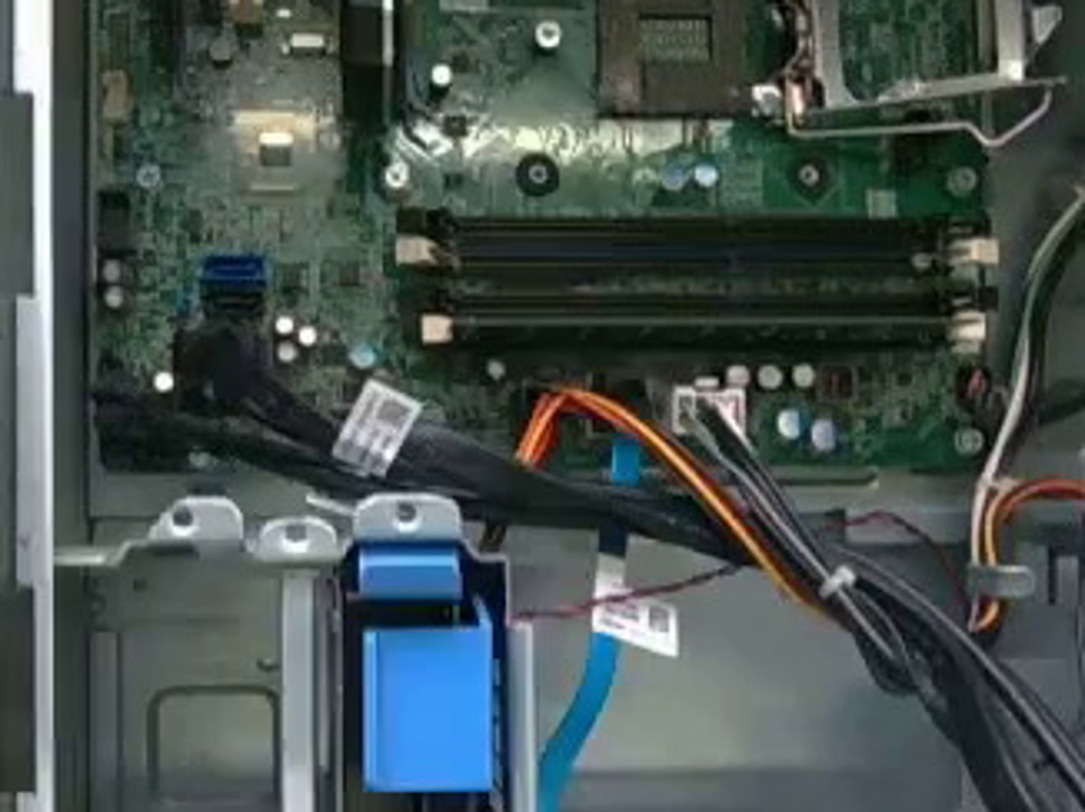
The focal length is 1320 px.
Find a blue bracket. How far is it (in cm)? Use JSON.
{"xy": [424, 673], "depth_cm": 21.4}
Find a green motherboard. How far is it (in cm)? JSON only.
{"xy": [520, 181], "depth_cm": 35.8}
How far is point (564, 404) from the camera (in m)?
0.325
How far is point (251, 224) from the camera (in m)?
0.355
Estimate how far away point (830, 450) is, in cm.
35.9
